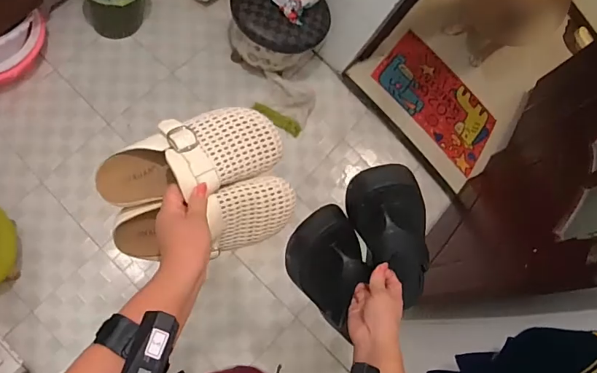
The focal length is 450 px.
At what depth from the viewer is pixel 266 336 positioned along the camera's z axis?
135.4cm

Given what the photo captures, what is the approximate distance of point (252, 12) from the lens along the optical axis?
51.76 inches

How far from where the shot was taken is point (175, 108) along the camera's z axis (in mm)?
1486

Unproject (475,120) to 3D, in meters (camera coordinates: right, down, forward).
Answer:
(0.771, -0.275, 1.811)

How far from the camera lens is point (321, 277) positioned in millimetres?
641

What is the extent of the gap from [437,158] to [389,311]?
1249 mm

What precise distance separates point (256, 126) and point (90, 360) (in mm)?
348

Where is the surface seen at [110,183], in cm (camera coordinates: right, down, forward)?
(-23.5, -0.4, 53.1)

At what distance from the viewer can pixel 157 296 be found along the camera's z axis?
42.0cm

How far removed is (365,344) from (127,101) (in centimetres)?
123.7

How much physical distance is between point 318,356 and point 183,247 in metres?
1.00

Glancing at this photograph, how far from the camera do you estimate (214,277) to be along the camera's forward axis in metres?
1.40

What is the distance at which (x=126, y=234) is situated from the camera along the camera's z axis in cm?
55.2

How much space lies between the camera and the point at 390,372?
1.542 feet

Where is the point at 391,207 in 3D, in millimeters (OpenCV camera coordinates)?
(129, 28, 609)

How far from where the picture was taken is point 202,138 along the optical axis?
53.6 cm
